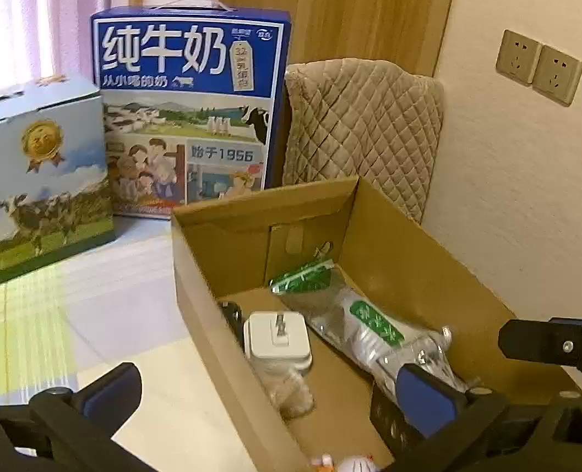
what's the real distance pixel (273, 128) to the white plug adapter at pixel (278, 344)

Roughly 24.8 cm.

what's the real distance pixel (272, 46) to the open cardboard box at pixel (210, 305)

About 28.7 cm.

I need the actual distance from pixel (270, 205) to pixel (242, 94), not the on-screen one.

The distance is about 14.2 cm.

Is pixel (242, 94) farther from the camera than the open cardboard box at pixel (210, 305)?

yep

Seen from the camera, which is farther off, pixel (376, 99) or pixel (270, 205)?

Pixel (376, 99) is farther.

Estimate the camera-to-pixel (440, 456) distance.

I'd estimate 6.6 cm.

